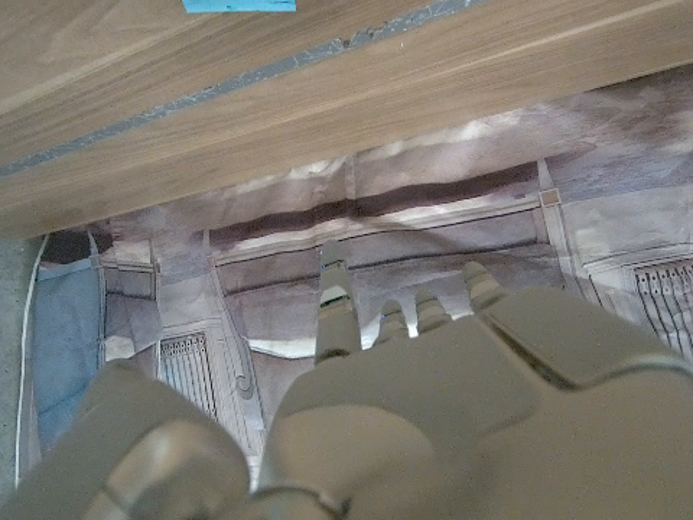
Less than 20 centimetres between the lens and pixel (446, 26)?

No

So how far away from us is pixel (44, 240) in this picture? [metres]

Estimated at 0.767 metres.

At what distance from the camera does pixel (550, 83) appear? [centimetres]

Looks like 43.2 centimetres.

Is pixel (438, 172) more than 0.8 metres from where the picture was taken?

No

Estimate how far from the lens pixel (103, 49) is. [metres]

Its depth is about 0.256 metres.

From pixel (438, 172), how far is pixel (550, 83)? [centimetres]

18.0 centimetres

